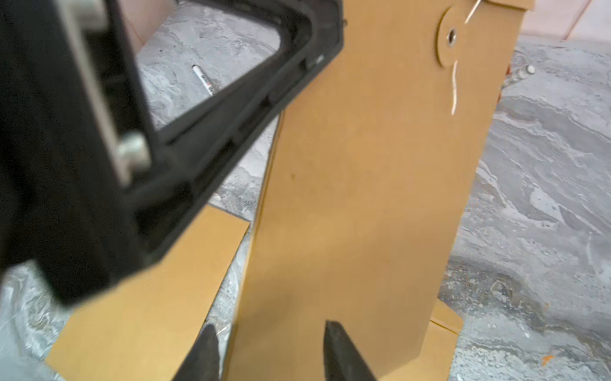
Q: I need to know which of the point at (x=67, y=371) and the point at (x=269, y=168) is farther from the camera.
A: Farther: the point at (x=67, y=371)
Q: I need to know which of the point at (x=539, y=129) and the point at (x=296, y=179) is farther from the camera.
A: Farther: the point at (x=539, y=129)
Q: For this image, determine the depth of the point at (x=588, y=215).
A: It's 12.9 inches away.
Q: i need the depth for the point at (x=503, y=157)
A: Somewhere near 14.3 inches.
Q: I want to know how far the point at (x=99, y=339) is from the camera.
A: I'd say 13.4 inches.
Q: Taking depth into account, what's the distance between the point at (x=503, y=157) and the point at (x=269, y=168)?
A: I get 14.3 inches.
